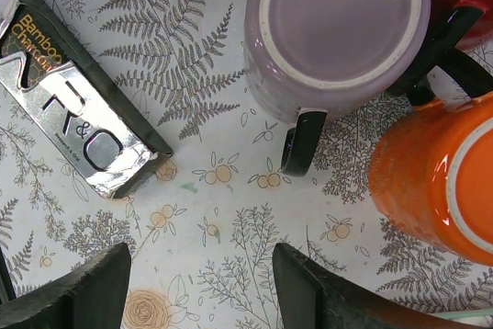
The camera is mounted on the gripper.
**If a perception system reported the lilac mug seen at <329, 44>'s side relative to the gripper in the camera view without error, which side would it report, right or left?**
right

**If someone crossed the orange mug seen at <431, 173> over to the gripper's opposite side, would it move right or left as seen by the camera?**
left

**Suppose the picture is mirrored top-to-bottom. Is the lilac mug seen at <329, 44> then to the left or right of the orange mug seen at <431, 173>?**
left

